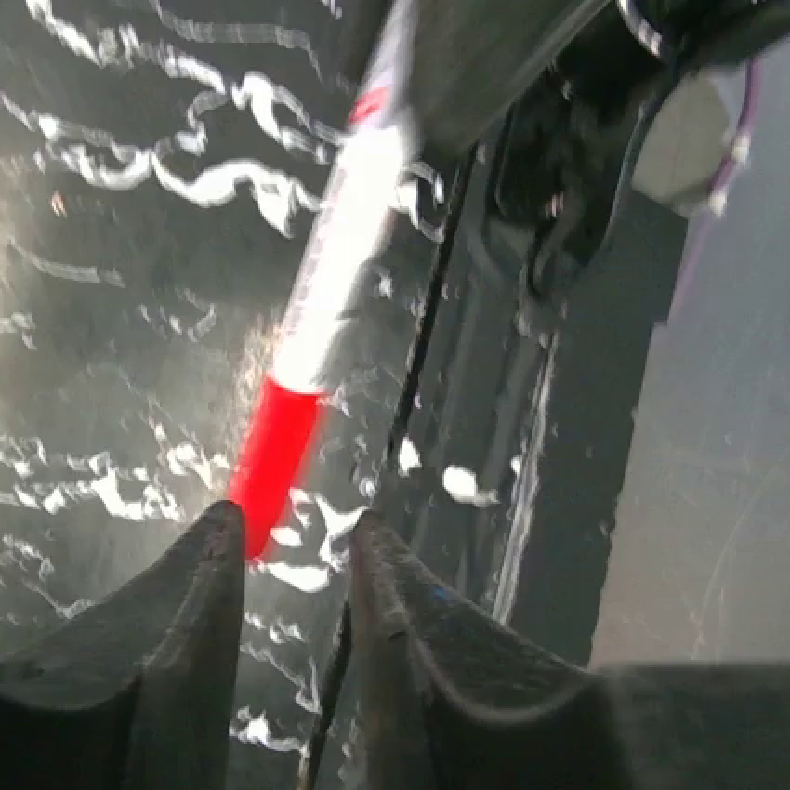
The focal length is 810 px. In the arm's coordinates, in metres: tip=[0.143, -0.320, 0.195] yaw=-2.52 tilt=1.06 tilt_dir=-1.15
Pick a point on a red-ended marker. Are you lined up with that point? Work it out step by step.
Red-ended marker: pixel (376, 153)
Spot straight below the gripper: (280, 519)
Offset right in the image ~ -0.003 m
Offset up in the image ~ 0.051 m
Image right, in the arm's axes = (cos(yaw), sin(yaw)) = (cos(-2.52), sin(-2.52)) = (-0.813, -0.582)
Image up, in the arm's axes = (-sin(yaw), cos(yaw)) = (0.582, -0.813)
Move = offset right * image right + offset up * image up = -0.003 * (-0.813, -0.582) + 0.051 * (0.582, -0.813) = (0.032, -0.040) m
Target = tip + move = (0.143, -0.320) + (0.032, -0.040) = (0.175, -0.360) m
Distance to move = sqrt(0.032**2 + (-0.040)**2) = 0.051 m
Lined up (within 0.02 m)? 0.051 >= 0.02, so no
